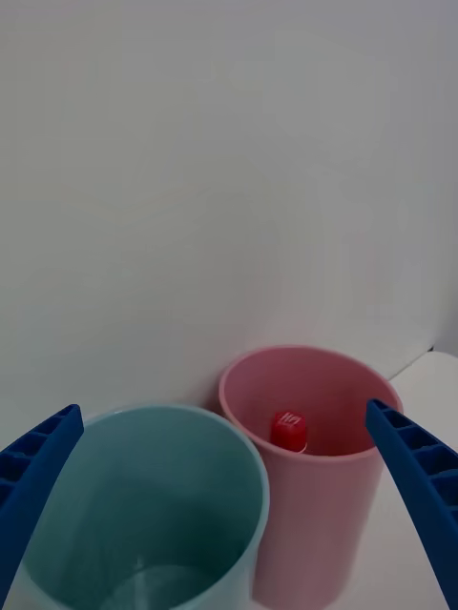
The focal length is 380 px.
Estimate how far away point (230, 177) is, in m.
0.31
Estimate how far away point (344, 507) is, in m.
0.31
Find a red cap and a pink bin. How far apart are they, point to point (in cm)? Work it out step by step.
Red cap: pixel (291, 431), depth ≈ 38.3 cm
Pink bin: pixel (319, 511), depth ≈ 30.2 cm
Difference in the image plane ≈ 4.0 cm
Depth difference = 38.3 − 30.2 = 8.1 cm
Total distance = √(difference in the image plane² + depth difference²) = √(4.0² + 8.1²) = 9.0 cm
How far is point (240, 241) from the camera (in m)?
0.35
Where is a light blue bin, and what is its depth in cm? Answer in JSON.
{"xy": [148, 507], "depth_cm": 34.1}
